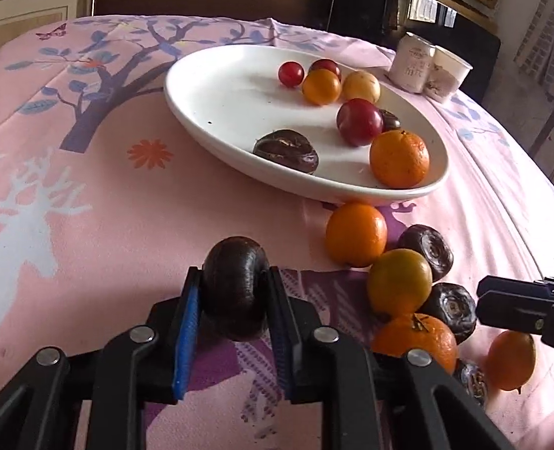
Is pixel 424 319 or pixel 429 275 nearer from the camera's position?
pixel 424 319

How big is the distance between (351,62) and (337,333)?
490 millimetres

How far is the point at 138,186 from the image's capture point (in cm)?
17.9

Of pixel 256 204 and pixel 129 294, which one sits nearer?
pixel 129 294

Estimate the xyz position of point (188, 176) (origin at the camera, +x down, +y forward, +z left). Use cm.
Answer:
(-3.1, 19.5, 5.7)

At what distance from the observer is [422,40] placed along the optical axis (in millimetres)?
402

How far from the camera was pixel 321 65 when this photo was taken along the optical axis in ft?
0.98

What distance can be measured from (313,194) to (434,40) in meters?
1.36

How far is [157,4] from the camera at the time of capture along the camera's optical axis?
82.3cm

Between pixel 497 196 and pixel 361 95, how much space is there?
7.84 inches

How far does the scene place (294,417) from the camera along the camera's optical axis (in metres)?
0.12

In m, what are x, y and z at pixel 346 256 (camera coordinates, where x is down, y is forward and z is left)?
(0.018, 0.167, -0.038)

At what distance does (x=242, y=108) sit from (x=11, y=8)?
3.807 ft

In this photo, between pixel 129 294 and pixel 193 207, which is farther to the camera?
pixel 193 207

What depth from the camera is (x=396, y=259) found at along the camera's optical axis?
15.4 centimetres

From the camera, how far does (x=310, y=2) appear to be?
94.3 centimetres

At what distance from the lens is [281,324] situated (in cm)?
9.0
